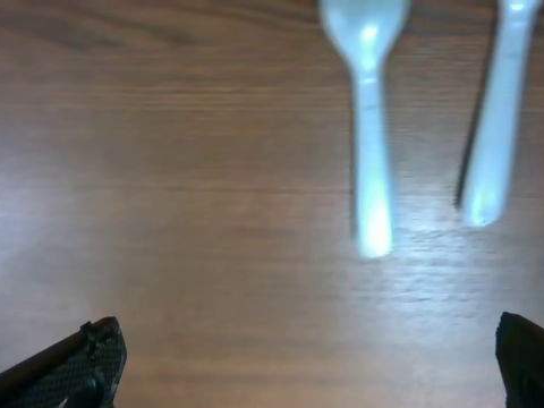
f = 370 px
approach-axis distance from the gripper tips to the white fork at [498, 113]: 10.0 cm
the white spoon at [366, 125] position wrt fingertips: 3.1 cm right, 3.2 cm up and 10.5 cm forward
end effector lateral offset to the white fork at [498, 113]: 9.1 cm right
Hand cam up/down from the gripper axis for the white fork at [498, 113]: up
